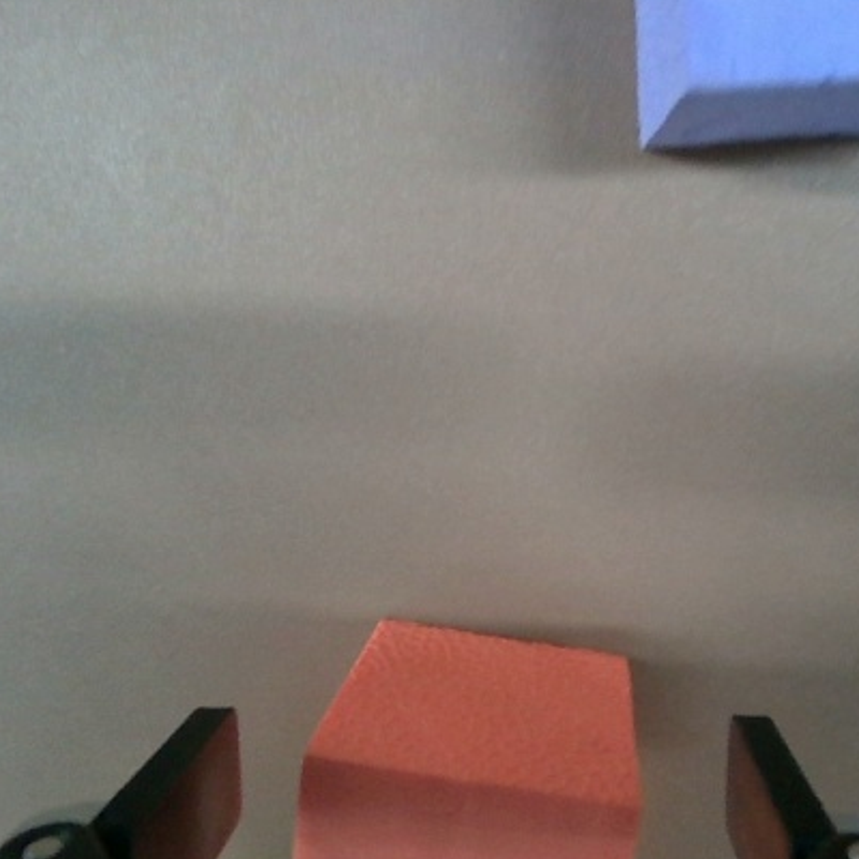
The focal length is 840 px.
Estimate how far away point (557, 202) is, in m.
0.177
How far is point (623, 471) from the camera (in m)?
0.188
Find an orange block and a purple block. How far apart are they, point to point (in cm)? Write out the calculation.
Orange block: at (471, 817), depth: about 14.0 cm
Purple block: at (780, 24), depth: about 11.5 cm
Offset in the image plane: about 13.0 cm
Depth offset = 14.0 - 11.5 = 2.5 cm
Distance = sqrt(offset in the image plane^2 + depth offset^2) = sqrt(13.0^2 + 2.5^2) = 13.2 cm
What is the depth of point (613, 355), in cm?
18.3
